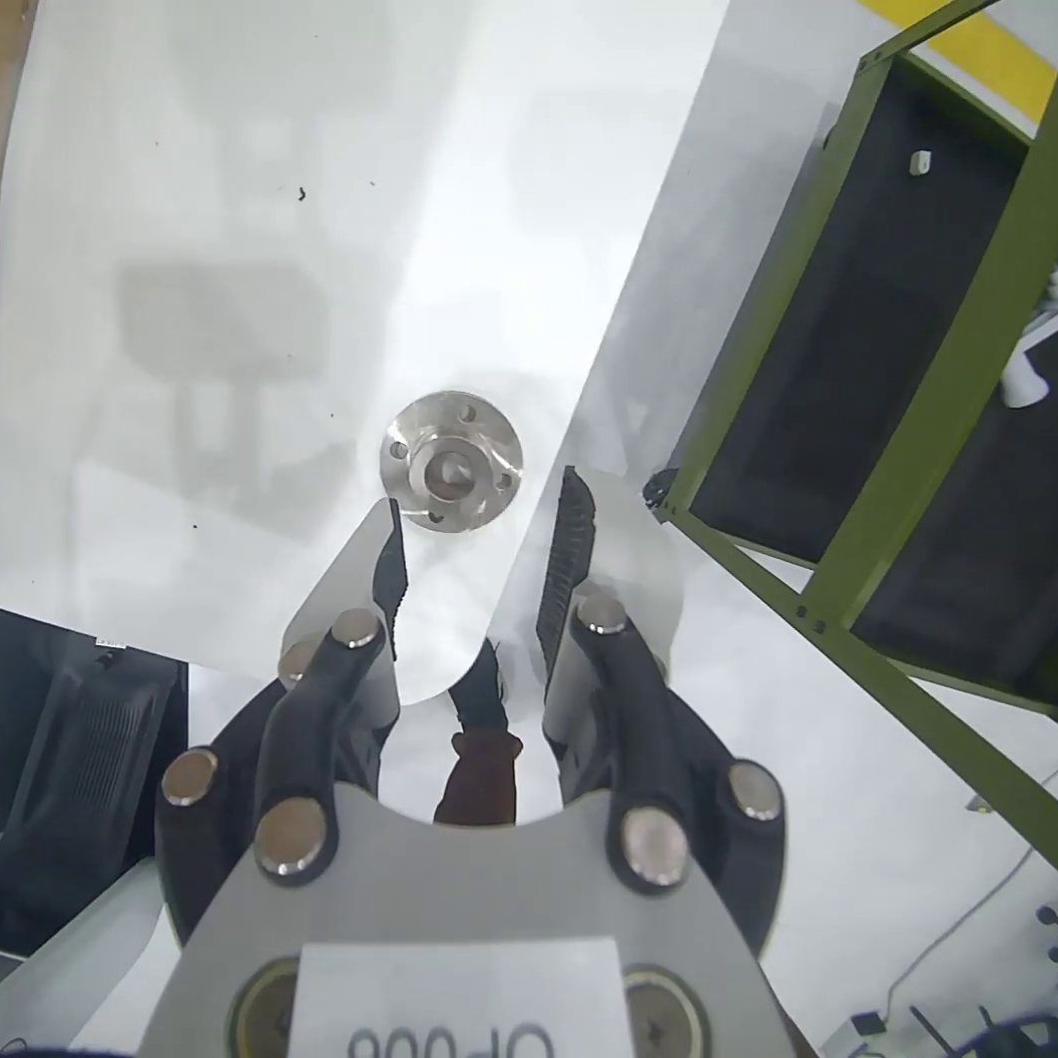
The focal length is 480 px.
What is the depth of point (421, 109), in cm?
15.4
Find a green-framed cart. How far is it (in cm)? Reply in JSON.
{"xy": [971, 538], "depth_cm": 43.5}
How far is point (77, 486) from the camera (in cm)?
19.4
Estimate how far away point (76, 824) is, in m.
0.566
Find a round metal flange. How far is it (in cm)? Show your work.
Location: (450, 453)
Edges: (401, 412), (501, 511)
Size in pixels = √((501 − 401)² + (511 − 412)²) = 141 px
Real size ≈ 5.5 cm
Distance = focal length × real size ÷ size in pixels = 480 × 5.5 ÷ 141 = 18.7 cm
